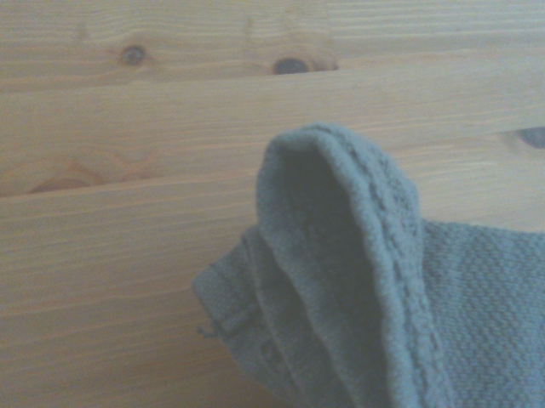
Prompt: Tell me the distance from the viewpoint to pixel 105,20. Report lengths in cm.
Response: Estimated at 24.3 centimeters.

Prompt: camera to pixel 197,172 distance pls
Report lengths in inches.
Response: About 9.6 inches.

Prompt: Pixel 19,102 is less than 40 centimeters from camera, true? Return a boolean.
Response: True

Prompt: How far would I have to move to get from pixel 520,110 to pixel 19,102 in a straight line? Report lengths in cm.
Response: Around 27.0 centimeters.

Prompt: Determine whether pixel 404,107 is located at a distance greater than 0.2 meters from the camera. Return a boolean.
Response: True

